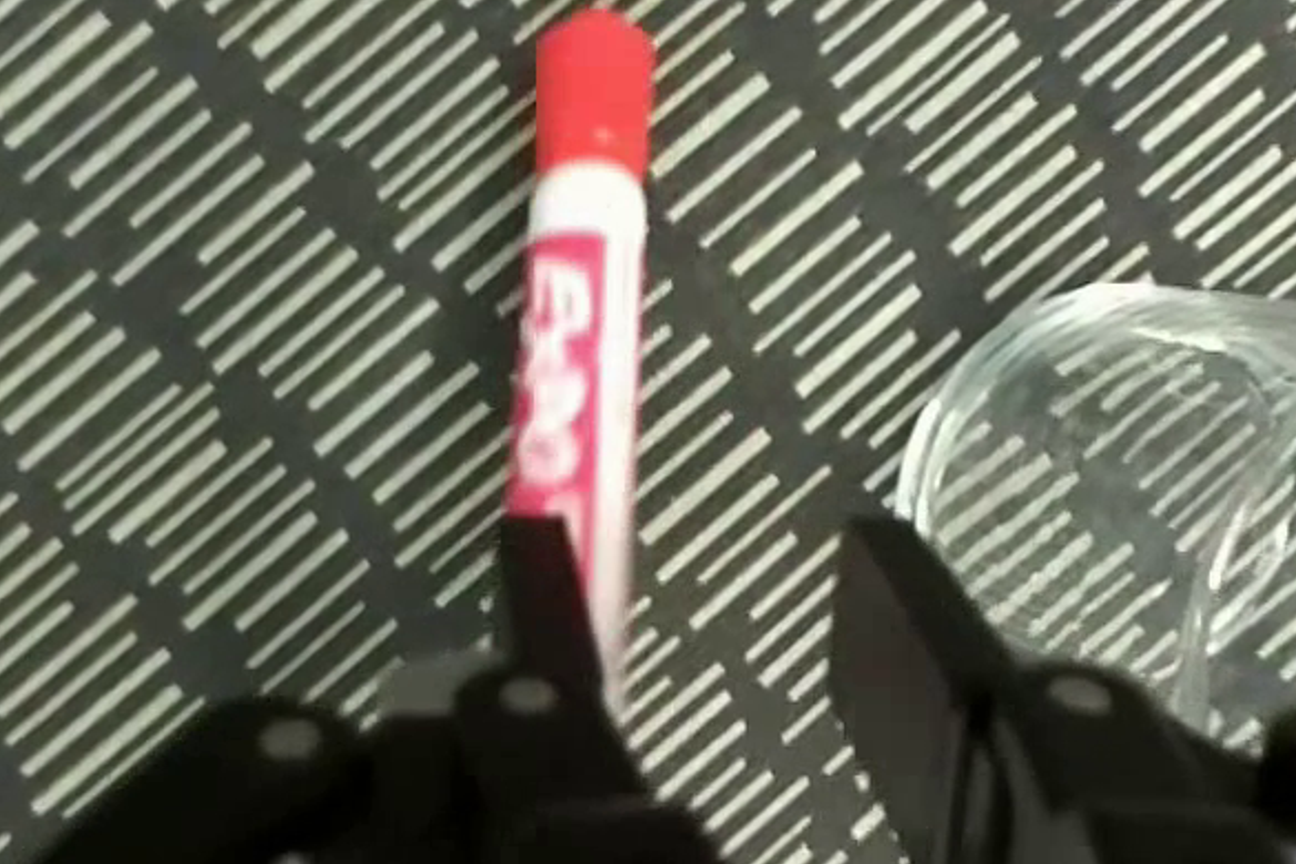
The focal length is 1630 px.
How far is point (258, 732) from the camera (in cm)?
11.8
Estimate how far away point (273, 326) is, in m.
0.258
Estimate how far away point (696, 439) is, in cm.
27.1
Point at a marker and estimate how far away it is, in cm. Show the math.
Position in the image: (577, 379)
Opposite edges: (521, 344), (636, 349)
Apparent size = √((636 - 521)² + (349 - 344)²) = 115 px
Actual size ≈ 1.6 cm
Distance from the camera = focal length × actual size / apparent size = 1630 × 1.6 / 115 = 22.7 cm
